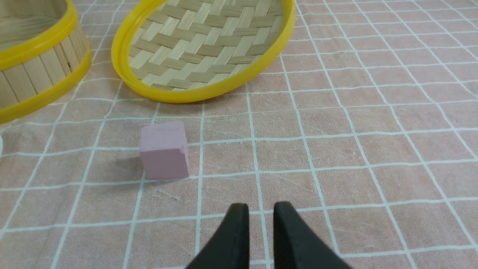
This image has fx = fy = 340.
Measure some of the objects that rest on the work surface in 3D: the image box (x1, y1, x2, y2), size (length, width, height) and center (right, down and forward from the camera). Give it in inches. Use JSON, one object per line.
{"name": "pink cube", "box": [139, 121, 189, 180], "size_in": [1.4, 1.3, 1.3], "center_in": [-2.3, 0.6, 11.1]}

